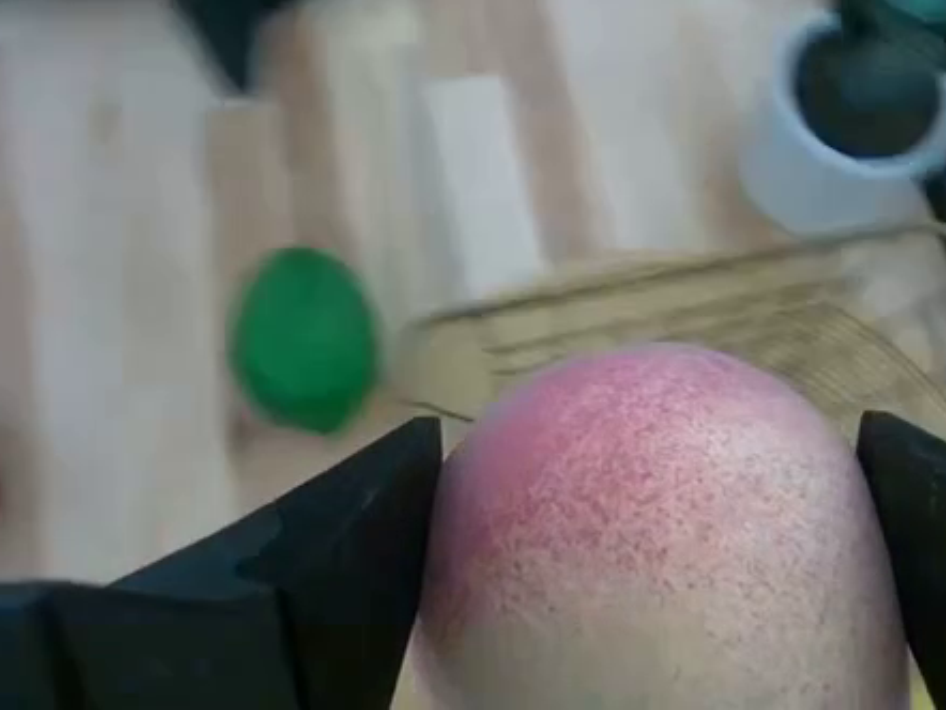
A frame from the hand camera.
Query: Fingertips to the pink-and-cream peach at (664, 518): how far, in centimetres? Say it as you would aloud.
Result: three centimetres
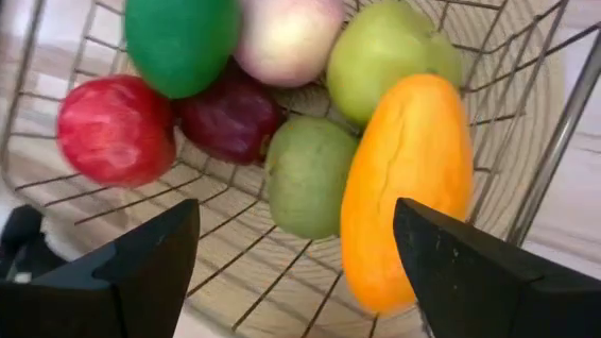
Query: Fingertips to the green pear at (306, 175): how far, in centimetres? Say it as you would aloud.
Result: nine centimetres
